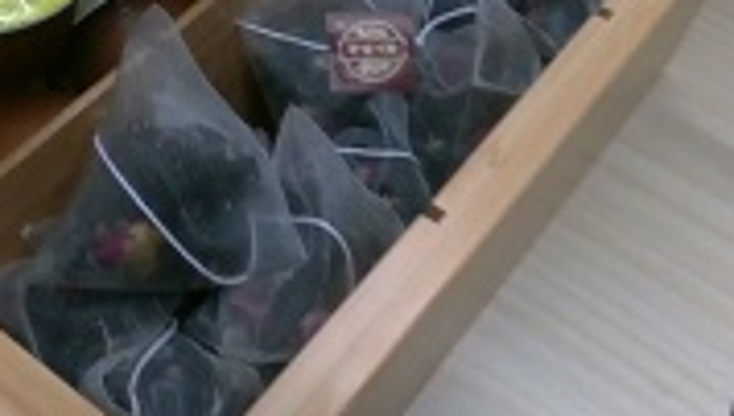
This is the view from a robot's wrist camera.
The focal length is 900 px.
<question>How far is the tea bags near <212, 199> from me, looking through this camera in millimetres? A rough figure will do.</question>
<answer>174 mm</answer>
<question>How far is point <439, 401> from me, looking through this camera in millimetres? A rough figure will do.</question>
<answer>228 mm</answer>
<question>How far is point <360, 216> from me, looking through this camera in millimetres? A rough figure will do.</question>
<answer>185 mm</answer>
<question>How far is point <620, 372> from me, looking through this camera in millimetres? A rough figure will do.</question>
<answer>240 mm</answer>
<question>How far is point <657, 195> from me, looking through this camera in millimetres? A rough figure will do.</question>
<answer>276 mm</answer>
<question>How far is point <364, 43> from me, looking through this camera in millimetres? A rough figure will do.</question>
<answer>213 mm</answer>
